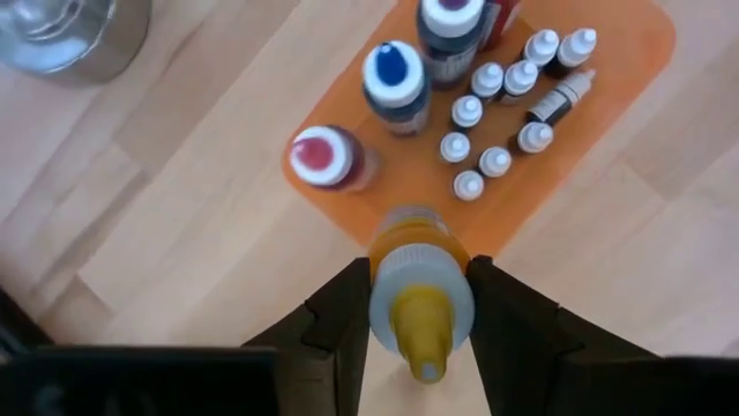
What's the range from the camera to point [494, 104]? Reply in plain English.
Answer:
Looks like 0.259 m.
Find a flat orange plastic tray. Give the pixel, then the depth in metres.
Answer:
[629, 52], 0.248 m
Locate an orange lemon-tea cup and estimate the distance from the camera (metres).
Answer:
This photo doesn't show any orange lemon-tea cup.
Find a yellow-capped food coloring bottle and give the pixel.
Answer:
[419, 295]
